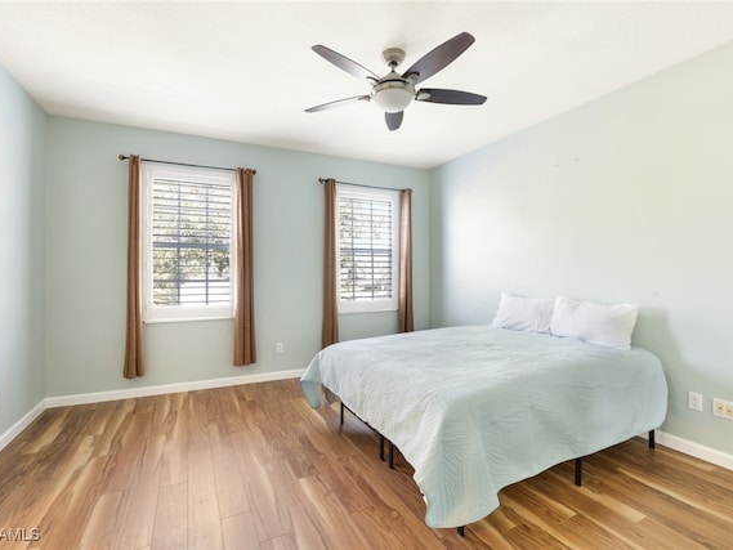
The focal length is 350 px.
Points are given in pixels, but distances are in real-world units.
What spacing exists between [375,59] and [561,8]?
1091 millimetres

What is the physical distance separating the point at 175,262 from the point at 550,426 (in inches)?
140

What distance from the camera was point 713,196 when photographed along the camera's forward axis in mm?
2303

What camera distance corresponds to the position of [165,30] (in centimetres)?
206

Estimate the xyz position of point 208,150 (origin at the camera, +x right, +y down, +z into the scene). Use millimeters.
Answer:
(-1696, -1338, 3708)

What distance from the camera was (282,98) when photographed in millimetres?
2893

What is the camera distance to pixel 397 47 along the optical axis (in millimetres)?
2203

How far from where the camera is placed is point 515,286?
369 centimetres

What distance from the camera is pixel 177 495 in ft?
6.29

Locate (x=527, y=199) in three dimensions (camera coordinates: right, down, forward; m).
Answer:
(1.65, -0.78, 3.57)

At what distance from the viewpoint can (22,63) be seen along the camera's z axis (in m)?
2.39

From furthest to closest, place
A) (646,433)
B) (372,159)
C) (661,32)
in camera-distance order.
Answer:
(372,159)
(646,433)
(661,32)

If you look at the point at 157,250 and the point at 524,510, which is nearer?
the point at 524,510

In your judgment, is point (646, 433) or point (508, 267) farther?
point (508, 267)

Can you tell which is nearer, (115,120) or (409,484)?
(409,484)

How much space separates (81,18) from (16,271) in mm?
1916

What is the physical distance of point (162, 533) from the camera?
5.34ft

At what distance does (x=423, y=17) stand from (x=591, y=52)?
1.21m

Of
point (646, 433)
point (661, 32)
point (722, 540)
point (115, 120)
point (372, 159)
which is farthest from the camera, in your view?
point (372, 159)

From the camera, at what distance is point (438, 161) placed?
183 inches

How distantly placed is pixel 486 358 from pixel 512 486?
28.7 inches

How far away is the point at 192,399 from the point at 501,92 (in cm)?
391

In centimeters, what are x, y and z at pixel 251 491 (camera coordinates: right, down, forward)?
(-65, 122, 196)
